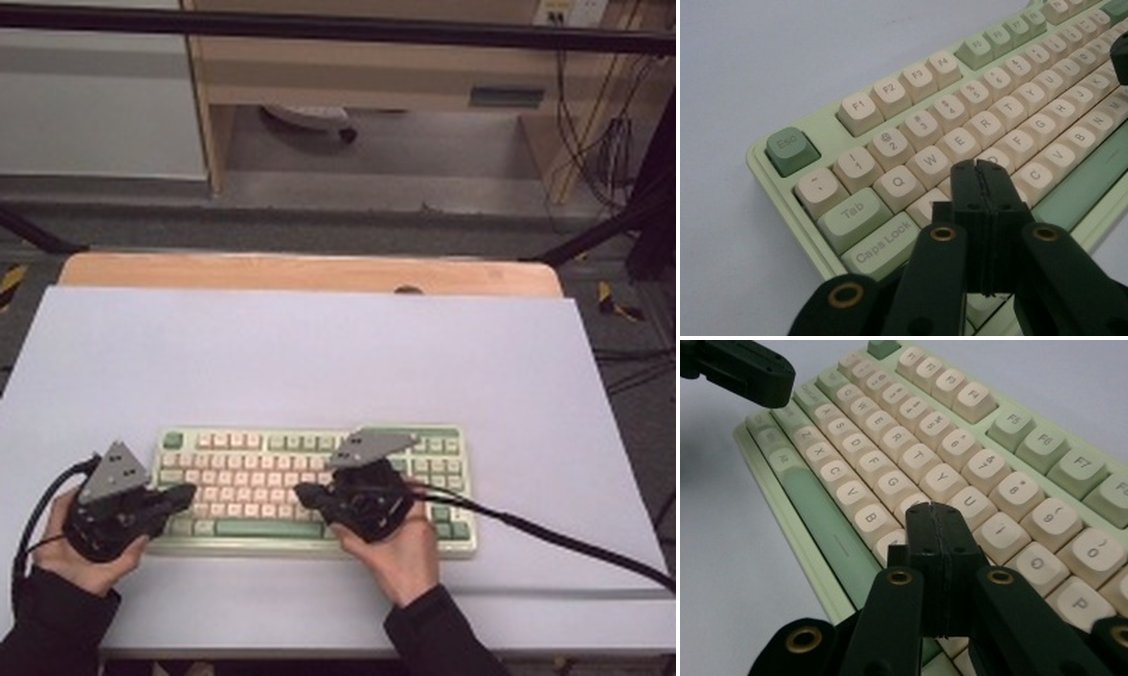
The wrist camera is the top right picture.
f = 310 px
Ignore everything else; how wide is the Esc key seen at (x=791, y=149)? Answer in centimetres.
approximately 2.0 cm
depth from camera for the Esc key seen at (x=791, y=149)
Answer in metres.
approximately 0.136 m
